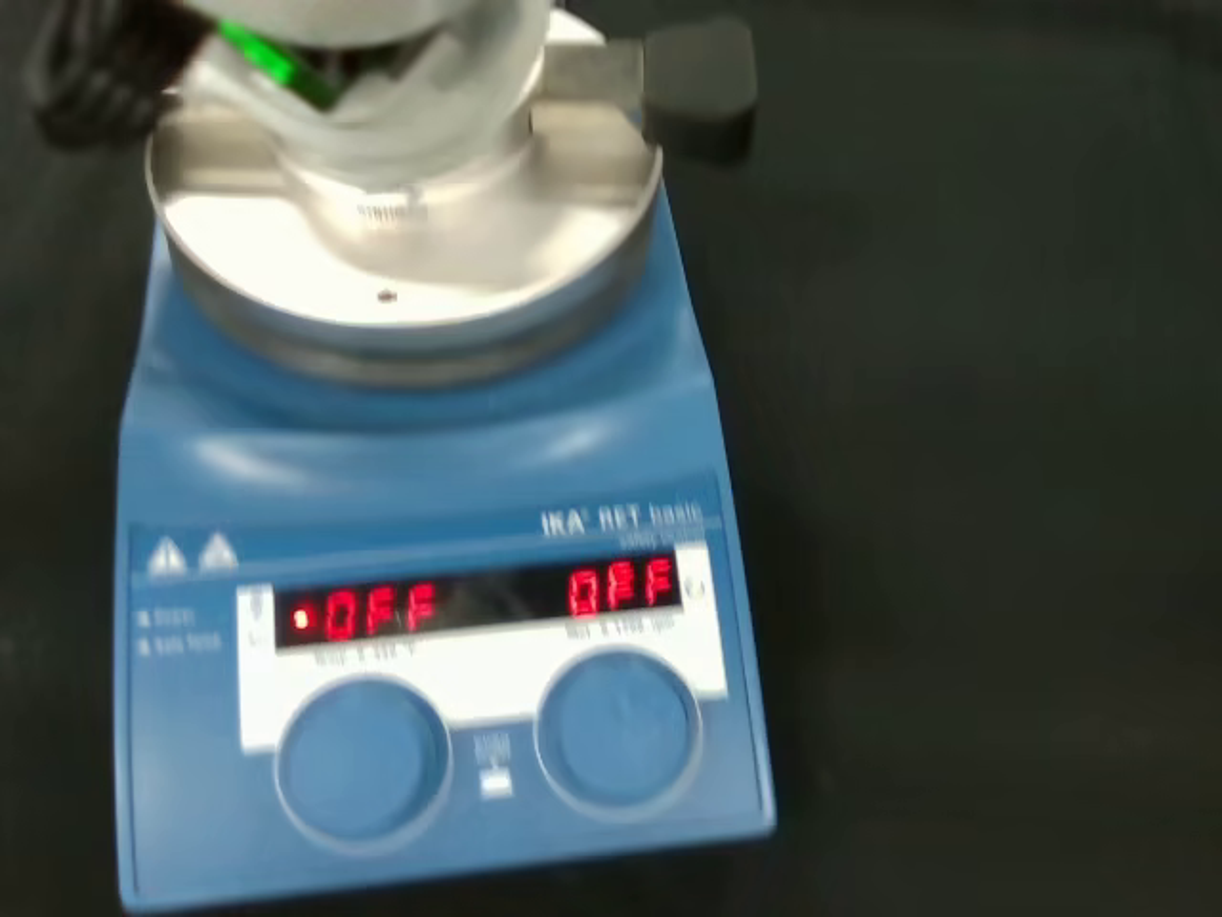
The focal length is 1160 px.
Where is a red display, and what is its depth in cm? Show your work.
Pixel: (625, 583)
Edge pixels: (277, 619), (674, 581)
Apparent size = sqrt((674 - 277)**2 + (619 - 581)**2) = 399 px
True size ~ 10.1 cm
Distance from the camera = focal length * true size / apparent size = 1160 * 10.1 / 399 = 29.4 cm
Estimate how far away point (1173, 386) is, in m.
0.407
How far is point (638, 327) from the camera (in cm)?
33.6
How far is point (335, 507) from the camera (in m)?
0.304
